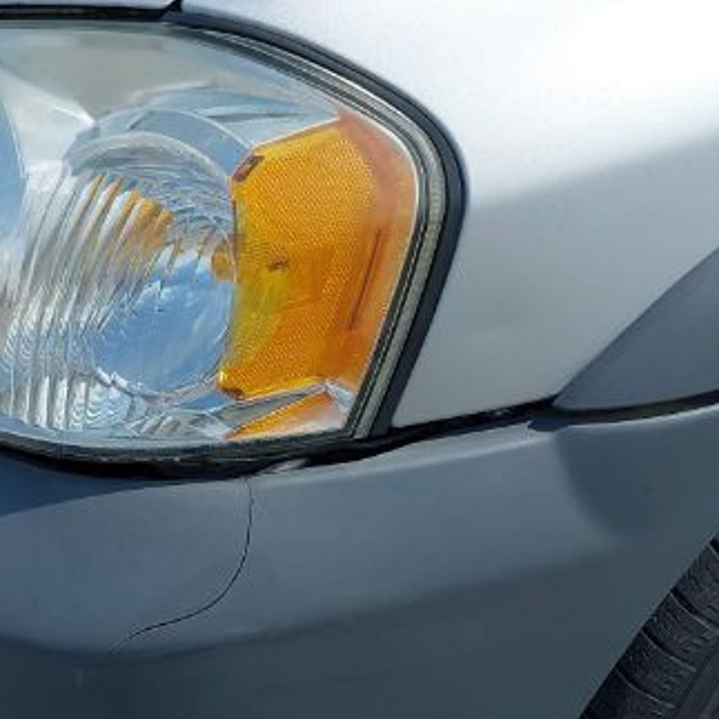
**Figure out the length of the amber turn signal lens at x=317, y=266.**
0.20 m.

**width check, the amber turn signal lens at x=317, y=266 vs 0.2 m: is it wider
Yes or no?**
No.

**how far apart the amber turn signal lens at x=317, y=266 and the headlight housing at x=65, y=230**
0.16 m.

